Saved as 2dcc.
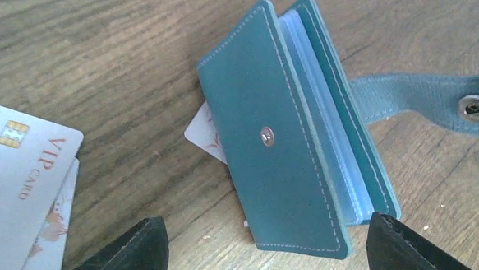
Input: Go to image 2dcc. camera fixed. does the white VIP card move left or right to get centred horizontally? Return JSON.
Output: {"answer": "right"}
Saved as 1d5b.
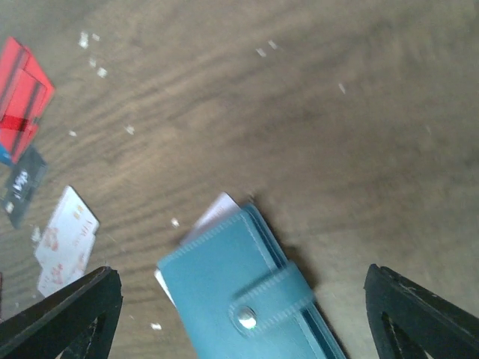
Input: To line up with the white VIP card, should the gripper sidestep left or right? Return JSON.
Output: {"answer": "left"}
